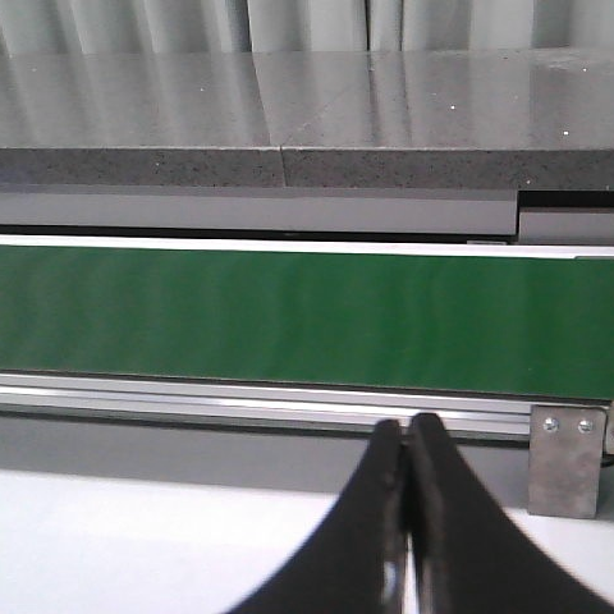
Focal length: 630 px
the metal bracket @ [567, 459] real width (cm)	3
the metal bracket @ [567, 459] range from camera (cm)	30
